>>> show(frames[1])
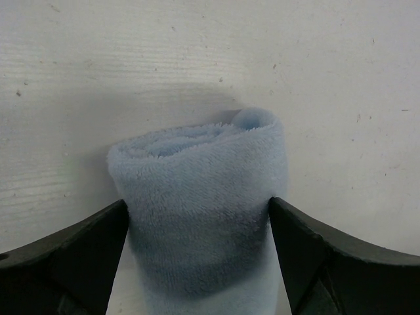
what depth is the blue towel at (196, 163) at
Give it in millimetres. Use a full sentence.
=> In this image, the depth of the blue towel at (196, 163) is roughly 126 mm.
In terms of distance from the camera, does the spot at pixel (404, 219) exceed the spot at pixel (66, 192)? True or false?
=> True.
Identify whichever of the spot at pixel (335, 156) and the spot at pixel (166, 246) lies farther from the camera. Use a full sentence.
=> Between the spot at pixel (335, 156) and the spot at pixel (166, 246), the one lying at greater depth is the spot at pixel (335, 156).
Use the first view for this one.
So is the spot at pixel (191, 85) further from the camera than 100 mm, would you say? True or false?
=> True.
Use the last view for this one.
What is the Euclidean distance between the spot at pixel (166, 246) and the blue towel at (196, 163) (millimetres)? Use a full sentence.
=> In the real scene, the spot at pixel (166, 246) and the blue towel at (196, 163) are separated by 47 mm, point to point.
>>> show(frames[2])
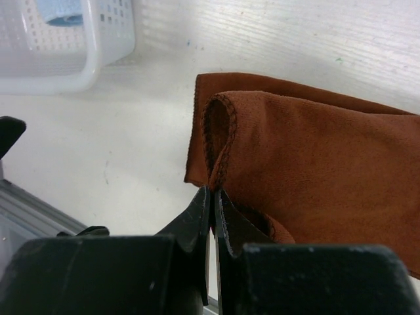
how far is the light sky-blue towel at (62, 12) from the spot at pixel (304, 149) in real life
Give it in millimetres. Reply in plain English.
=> Straight-line distance, the spot at pixel (304, 149) to the light sky-blue towel at (62, 12): 273 mm.
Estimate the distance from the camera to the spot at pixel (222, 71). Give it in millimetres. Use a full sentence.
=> Along the camera's viewing axis, the spot at pixel (222, 71) is 285 mm out.
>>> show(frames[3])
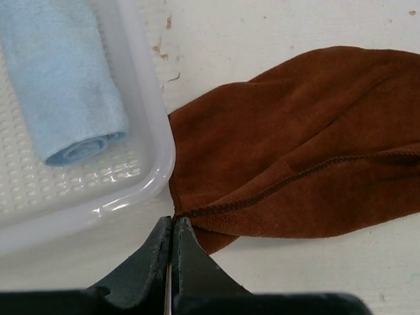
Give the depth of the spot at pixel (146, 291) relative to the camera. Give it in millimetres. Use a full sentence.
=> The depth of the spot at pixel (146, 291) is 69 mm.
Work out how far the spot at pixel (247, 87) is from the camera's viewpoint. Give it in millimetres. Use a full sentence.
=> The distance from the camera to the spot at pixel (247, 87) comes out to 326 mm.
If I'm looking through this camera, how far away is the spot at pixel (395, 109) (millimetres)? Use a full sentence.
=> Looking through the camera, the spot at pixel (395, 109) is about 325 mm away.
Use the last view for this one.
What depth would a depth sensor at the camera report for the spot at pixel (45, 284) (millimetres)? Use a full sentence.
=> Looking through the camera, the spot at pixel (45, 284) is about 307 mm away.
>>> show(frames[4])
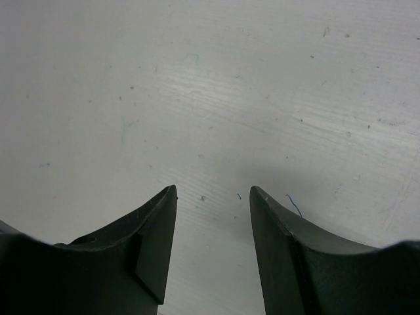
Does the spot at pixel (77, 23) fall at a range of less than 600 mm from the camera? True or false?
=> True.
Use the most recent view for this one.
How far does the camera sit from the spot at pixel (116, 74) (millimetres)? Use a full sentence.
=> The distance from the camera to the spot at pixel (116, 74) comes out to 246 mm.
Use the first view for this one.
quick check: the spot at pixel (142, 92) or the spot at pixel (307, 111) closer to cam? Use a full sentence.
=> In the depth comparison of the spot at pixel (142, 92) and the spot at pixel (307, 111), the closer one is the spot at pixel (142, 92).
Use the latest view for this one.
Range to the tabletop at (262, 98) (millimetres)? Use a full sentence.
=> In camera coordinates, the tabletop at (262, 98) has a depth of 204 mm.
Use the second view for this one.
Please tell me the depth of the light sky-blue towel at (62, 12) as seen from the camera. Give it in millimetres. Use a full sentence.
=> The light sky-blue towel at (62, 12) has a depth from the camera of 254 mm.
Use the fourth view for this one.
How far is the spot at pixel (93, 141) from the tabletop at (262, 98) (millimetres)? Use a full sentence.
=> The vector from the spot at pixel (93, 141) to the tabletop at (262, 98) has a length of 169 mm.
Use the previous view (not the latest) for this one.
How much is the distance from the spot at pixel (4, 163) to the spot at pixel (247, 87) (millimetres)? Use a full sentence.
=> In the real scene, the spot at pixel (4, 163) and the spot at pixel (247, 87) are separated by 264 mm, point to point.
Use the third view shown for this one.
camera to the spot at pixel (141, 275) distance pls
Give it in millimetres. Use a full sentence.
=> Measured from the camera, the spot at pixel (141, 275) is 81 mm away.
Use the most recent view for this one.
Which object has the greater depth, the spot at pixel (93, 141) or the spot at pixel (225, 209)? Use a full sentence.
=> Of the spot at pixel (93, 141) and the spot at pixel (225, 209), the one farther from the camera is the spot at pixel (93, 141).
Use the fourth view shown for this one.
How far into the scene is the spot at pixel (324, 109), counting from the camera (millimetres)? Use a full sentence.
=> Looking through the camera, the spot at pixel (324, 109) is about 191 mm away.
